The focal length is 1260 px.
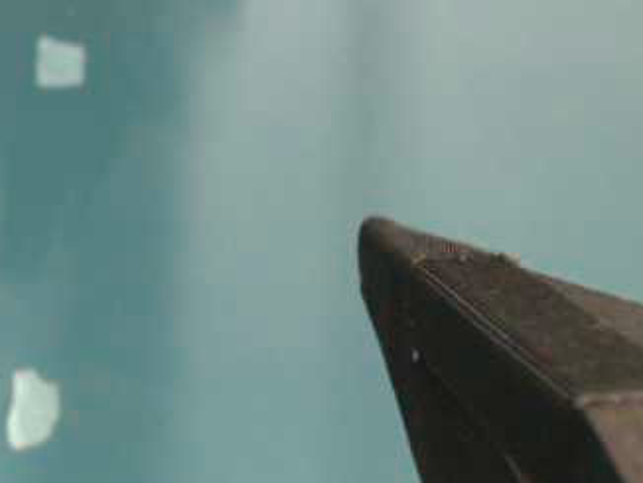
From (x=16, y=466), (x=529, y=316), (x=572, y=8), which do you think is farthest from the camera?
(x=572, y=8)

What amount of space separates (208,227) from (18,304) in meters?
0.047

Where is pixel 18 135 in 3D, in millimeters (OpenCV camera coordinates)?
(-70, -25, 285)

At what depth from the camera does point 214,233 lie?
288mm

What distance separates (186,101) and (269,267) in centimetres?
4.5

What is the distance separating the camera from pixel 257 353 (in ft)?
0.926

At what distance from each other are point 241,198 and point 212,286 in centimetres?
2.3

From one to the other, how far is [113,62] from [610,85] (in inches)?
5.03

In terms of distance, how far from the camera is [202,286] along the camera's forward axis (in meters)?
0.283

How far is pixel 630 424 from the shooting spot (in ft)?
0.268

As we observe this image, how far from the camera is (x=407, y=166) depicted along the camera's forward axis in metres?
0.306

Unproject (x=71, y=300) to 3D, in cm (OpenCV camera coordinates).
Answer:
(-5.5, 1.3, 27.7)

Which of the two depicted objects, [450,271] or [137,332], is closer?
[450,271]

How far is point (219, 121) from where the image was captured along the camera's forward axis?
0.979 feet

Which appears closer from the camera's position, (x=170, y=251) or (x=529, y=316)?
(x=529, y=316)

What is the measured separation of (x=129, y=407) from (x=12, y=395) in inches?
0.99

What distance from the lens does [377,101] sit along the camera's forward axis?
0.310 metres

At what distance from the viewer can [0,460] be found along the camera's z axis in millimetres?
262

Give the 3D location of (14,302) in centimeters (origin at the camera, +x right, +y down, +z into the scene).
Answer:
(-6.7, 1.4, 27.3)

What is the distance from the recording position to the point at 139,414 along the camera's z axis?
0.272 meters

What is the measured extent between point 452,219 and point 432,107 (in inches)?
1.16

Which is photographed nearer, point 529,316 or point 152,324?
point 529,316

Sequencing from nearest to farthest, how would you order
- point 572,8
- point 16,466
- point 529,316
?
point 529,316
point 16,466
point 572,8
